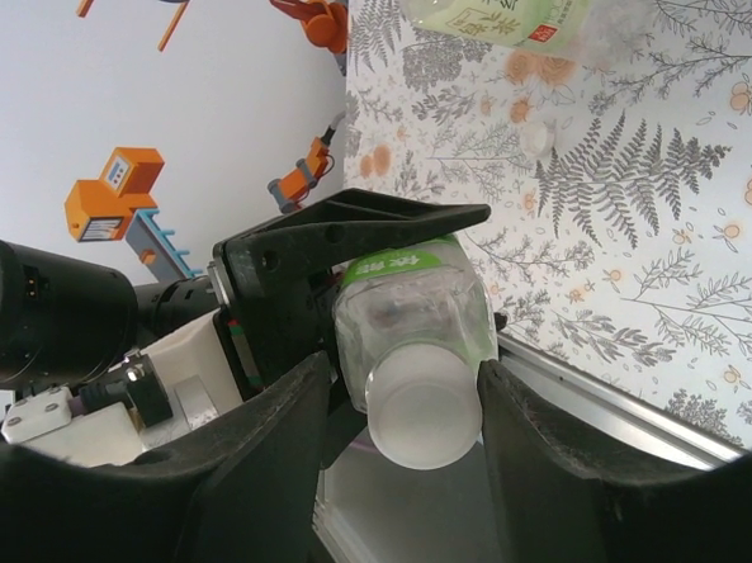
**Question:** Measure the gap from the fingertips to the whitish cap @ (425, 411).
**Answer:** roughly 0.8 inches

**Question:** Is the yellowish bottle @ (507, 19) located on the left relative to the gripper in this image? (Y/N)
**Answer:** N

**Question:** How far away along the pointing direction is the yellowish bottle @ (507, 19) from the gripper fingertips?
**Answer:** roughly 8.9 inches

